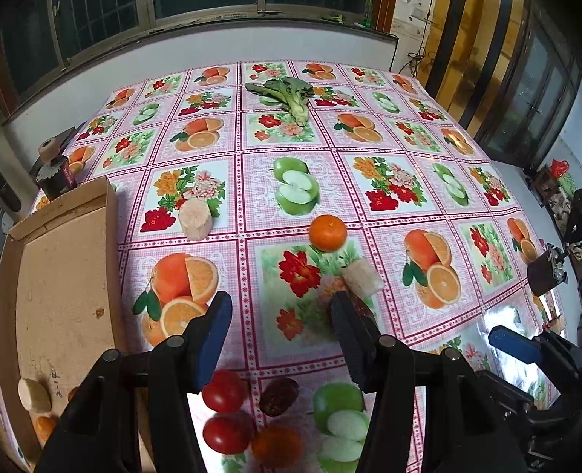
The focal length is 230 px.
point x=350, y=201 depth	25 cm
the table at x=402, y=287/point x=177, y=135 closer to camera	The table at x=402, y=287
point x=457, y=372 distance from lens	5 cm
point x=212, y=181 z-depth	25 cm
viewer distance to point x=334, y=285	19 cm
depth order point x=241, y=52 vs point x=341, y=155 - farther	Point x=241, y=52
